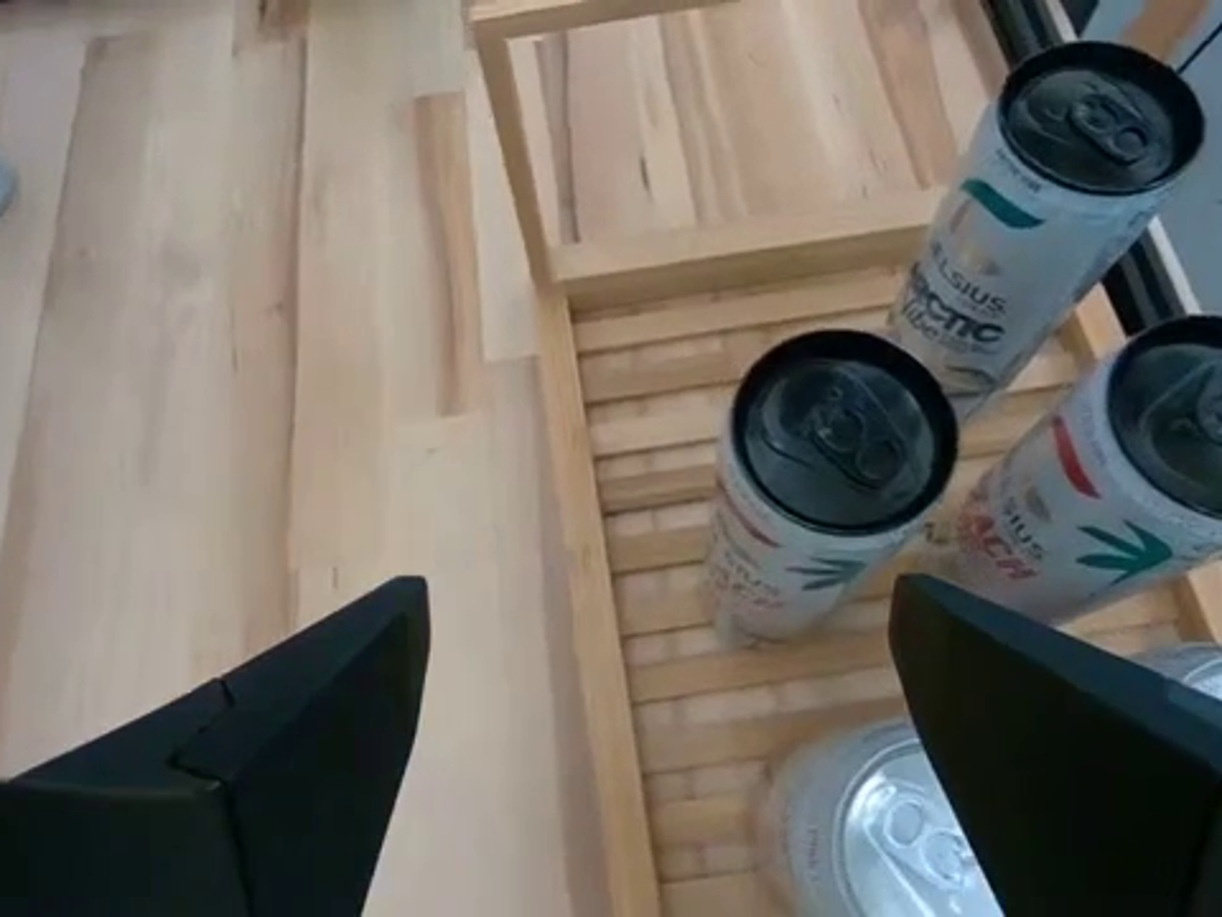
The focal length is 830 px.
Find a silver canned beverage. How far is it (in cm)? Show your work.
Position in the image: (1190, 454)
Opposite edges: (1069, 393), (1194, 563)
Apparent size = sqrt((1194 - 1069)^2 + (563 - 393)^2) = 211 px
Real size: about 5.2 cm
Distance from the camera = focal length * real size / apparent size = 830 * 5.2 / 211 = 20.5 cm
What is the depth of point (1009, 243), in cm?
25.1
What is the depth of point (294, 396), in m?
0.40
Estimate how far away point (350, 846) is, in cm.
8.2
